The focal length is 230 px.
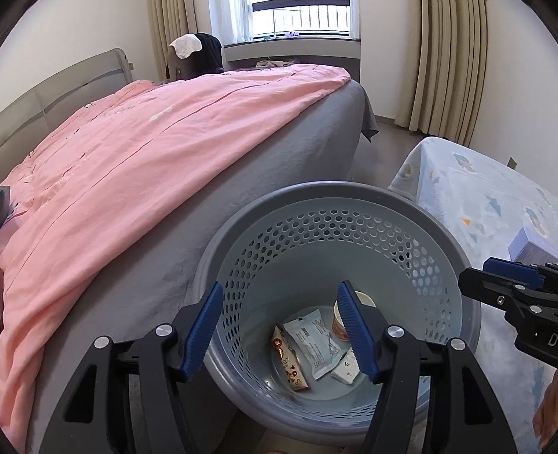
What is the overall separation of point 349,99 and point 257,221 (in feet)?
2.19

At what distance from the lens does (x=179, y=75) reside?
138.5 centimetres

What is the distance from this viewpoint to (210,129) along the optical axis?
0.993ft

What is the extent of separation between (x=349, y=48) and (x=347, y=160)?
1.64 meters

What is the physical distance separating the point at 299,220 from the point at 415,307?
191mm

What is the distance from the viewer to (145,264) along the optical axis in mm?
183

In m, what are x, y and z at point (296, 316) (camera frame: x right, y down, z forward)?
(0.031, 0.160, 0.382)

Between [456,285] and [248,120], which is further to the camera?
[248,120]

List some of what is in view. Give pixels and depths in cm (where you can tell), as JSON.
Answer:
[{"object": "paper cup", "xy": [339, 323]}, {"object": "round grey perforated basket", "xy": [333, 189], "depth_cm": 26.4}, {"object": "white packet", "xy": [312, 337], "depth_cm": 34.5}, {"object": "small carton", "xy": [347, 368], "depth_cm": 30.4}, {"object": "pink cover", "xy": [150, 149], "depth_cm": 25.1}, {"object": "red-and-cream snack wrapper", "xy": [289, 362], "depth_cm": 31.1}]

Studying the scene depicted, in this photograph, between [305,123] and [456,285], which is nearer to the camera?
[456,285]

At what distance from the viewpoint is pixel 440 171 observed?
320mm

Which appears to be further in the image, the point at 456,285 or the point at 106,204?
the point at 106,204

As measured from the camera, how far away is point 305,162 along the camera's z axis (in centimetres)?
36.3

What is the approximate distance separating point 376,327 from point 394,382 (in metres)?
0.03

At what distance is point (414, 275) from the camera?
243 millimetres

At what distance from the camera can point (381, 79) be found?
145.2 cm

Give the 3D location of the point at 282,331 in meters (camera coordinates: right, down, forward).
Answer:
(0.007, 0.182, 0.363)

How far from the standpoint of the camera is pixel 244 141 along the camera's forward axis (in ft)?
0.98
